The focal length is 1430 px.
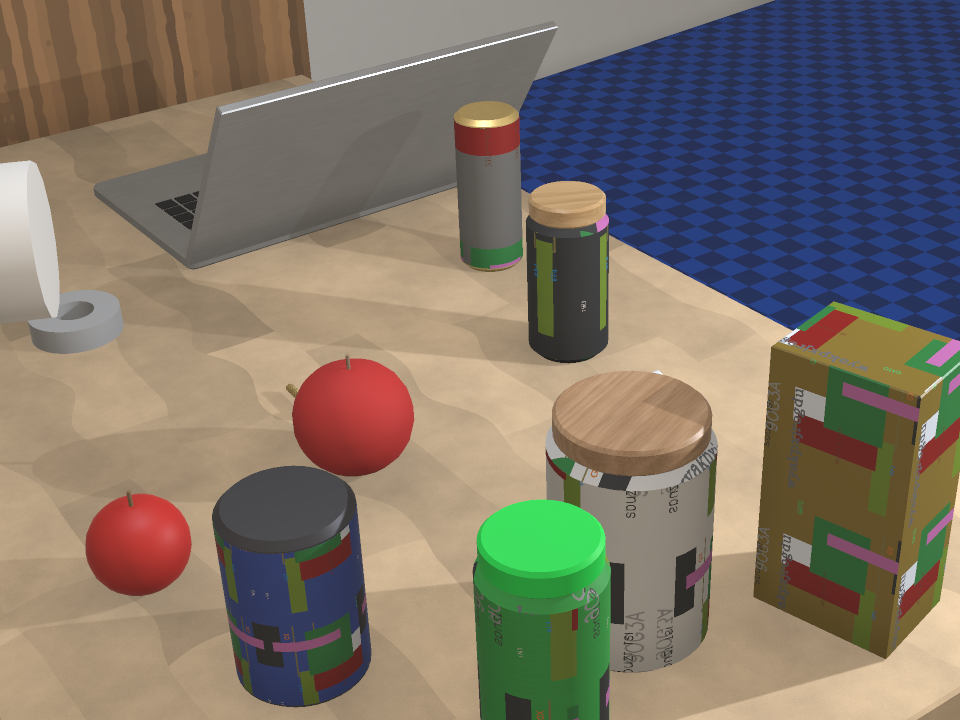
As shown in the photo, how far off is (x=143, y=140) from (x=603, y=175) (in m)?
2.24

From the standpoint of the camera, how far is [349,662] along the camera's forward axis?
756 millimetres

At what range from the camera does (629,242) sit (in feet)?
10.75

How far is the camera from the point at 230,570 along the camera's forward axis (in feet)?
2.37

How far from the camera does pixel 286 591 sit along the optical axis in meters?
0.72

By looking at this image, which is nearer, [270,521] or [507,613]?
[507,613]

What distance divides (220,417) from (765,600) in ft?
1.35

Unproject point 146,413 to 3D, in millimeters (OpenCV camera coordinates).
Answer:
(-239, 38, 1025)

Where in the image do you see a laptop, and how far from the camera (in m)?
(324,151), 1.183 m

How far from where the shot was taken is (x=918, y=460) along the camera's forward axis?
715 mm

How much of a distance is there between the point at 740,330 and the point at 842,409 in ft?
1.23

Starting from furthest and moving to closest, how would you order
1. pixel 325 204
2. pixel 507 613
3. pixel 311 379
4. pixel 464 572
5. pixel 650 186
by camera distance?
pixel 650 186, pixel 325 204, pixel 311 379, pixel 464 572, pixel 507 613

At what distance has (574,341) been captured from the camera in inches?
41.25

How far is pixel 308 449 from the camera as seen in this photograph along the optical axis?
918 millimetres

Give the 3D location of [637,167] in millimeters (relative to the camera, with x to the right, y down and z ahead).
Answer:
(403, -493, 3660)

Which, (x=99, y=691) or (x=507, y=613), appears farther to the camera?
(x=99, y=691)

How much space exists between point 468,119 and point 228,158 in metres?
0.19

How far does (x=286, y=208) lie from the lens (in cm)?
122.7
